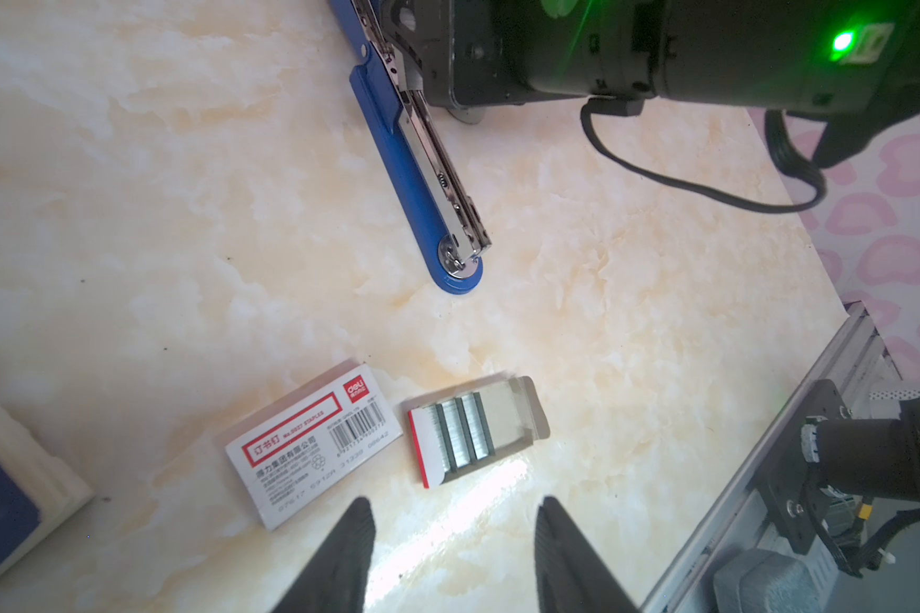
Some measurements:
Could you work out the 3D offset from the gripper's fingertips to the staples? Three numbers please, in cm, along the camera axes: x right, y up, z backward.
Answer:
(0.6, -1.3, -11.2)
